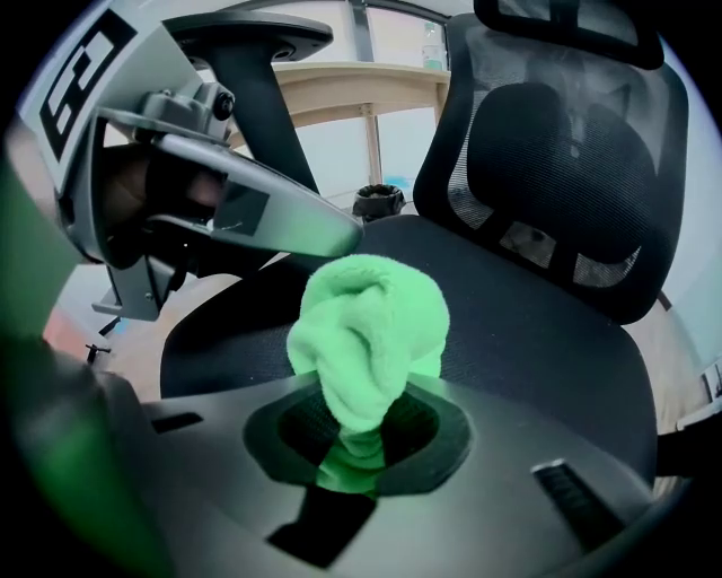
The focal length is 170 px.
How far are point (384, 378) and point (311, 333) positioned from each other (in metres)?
0.046

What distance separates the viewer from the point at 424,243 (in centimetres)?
23.7

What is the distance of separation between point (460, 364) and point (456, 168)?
12.42 inches

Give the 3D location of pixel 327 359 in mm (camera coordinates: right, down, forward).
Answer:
(-17, 38, 81)

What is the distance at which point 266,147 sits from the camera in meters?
0.148

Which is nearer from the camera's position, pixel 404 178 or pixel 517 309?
pixel 517 309

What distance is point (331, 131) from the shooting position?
3.448ft

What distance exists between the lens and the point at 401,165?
137.7cm

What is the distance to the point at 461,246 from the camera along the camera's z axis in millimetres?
237

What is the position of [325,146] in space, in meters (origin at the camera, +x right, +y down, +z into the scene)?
(-0.286, -1.102, 1.118)

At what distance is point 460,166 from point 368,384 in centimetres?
35.2

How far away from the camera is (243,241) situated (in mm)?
63

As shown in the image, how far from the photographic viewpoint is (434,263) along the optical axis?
0.667 feet

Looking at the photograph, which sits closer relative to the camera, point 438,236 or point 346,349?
point 346,349

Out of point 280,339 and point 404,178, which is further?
point 404,178

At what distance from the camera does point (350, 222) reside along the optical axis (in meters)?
0.093

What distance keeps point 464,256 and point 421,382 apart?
20.0 cm

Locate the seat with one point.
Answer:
[543,340]
